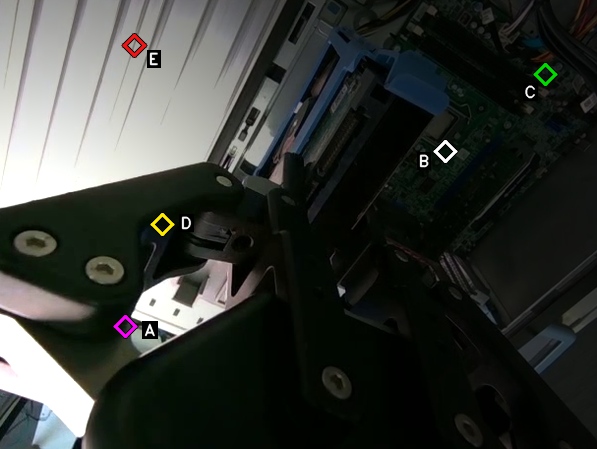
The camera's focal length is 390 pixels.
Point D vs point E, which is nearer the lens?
point D
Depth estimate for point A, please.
71 mm
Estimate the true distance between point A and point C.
479 mm
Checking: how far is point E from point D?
407 mm
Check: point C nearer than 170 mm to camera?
nope
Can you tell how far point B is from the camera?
454 mm
